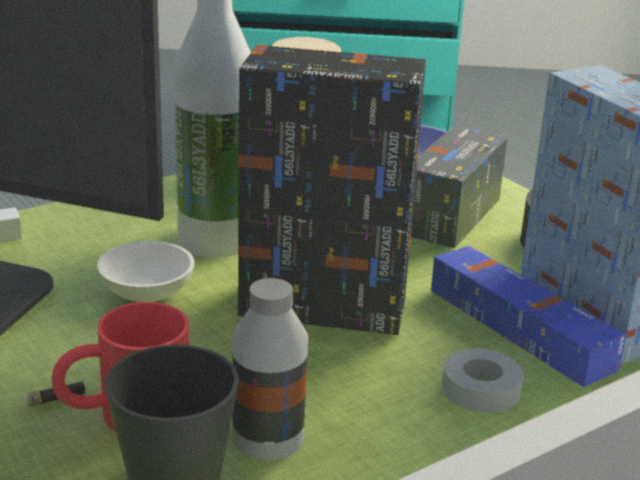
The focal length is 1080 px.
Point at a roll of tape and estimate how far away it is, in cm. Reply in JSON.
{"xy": [482, 391], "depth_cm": 84.7}
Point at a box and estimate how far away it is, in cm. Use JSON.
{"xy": [329, 181], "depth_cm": 89.4}
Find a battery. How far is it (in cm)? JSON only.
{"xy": [50, 396], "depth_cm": 83.9}
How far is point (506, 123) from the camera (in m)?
3.80
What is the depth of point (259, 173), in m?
0.90
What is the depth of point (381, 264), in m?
0.92
